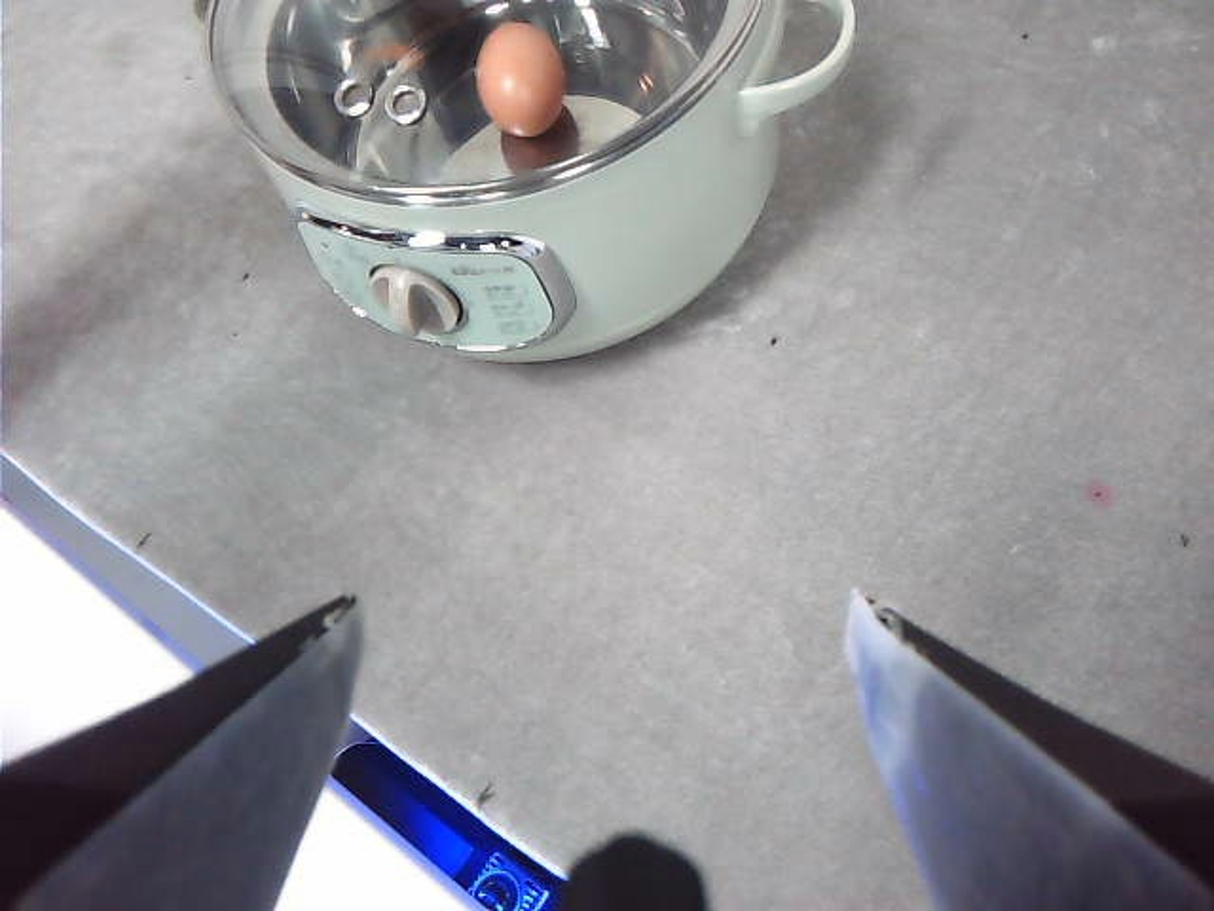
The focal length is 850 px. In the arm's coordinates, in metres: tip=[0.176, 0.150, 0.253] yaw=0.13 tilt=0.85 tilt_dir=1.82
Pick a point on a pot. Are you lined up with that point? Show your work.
Pot: pixel (626, 228)
Going straight down, the gripper lands at: (692, 788)
Error right in the picture ≈ -0.016 m
Error up in the picture ≈ 0.201 m
Picture right, in the arm's axes = (cos(yaw), sin(yaw)) = (cos(0.13), sin(0.13)) = (0.992, 0.130)
Picture up, in the arm's axes = (-sin(yaw), cos(yaw)) = (-0.130, 0.992)
Move = error right × picture right + error up × picture up = -0.016 × (0.992, 0.130) + 0.201 × (-0.130, 0.992) = (-0.042, 0.197) m
New position = tip + move = (0.176, 0.150) + (-0.042, 0.197) = (0.134, 0.347) m
Length of the move = √((-0.042)² + 0.197²) = 0.201 m
Lined up (within 0.02 m)? 0.201 ≥ 0.02, so no
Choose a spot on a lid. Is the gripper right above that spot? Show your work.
Lid: pixel (325, 78)
Going straight down, the gripper lands at: (692, 788)
Error right in the picture ≈ -0.156 m
Error up in the picture ≈ 0.296 m
Picture right, in the arm's axes = (cos(yaw), sin(yaw)) = (cos(0.13), sin(0.13)) = (0.992, 0.130)
Picture up, in the arm's axes = (-sin(yaw), cos(yaw)) = (-0.130, 0.992)
Move = error right × picture right + error up × picture up = -0.156 × (0.992, 0.130) + 0.296 × (-0.130, 0.992) = (-0.193, 0.273) m
New position = tip + move = (0.176, 0.150) + (-0.193, 0.273) = (-0.017, 0.423) m
Length of the move = √((-0.193)² + 0.273²) = 0.334 m
Lined up (within 0.02 m)? 0.334 ≥ 0.02, so no
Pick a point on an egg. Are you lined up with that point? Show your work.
Egg: pixel (522, 78)
Going straight down, the gripper lands at: (692, 788)
Error right in the picture ≈ -0.067 m
Error up in the picture ≈ 0.304 m
Picture right, in the arm's axes = (cos(yaw), sin(yaw)) = (cos(0.13), sin(0.13)) = (0.992, 0.130)
Picture up, in the arm's axes = (-sin(yaw), cos(yaw)) = (-0.130, 0.992)
Move = error right × picture right + error up × picture up = -0.067 × (0.992, 0.130) + 0.304 × (-0.130, 0.992) = (-0.106, 0.293) m
New position = tip + move = (0.176, 0.150) + (-0.106, 0.293) = (0.070, 0.443) m
Length of the move = √((-0.106)² + 0.293²) = 0.312 m
Lined up (within 0.02 m)? 0.312 ≥ 0.02, so no
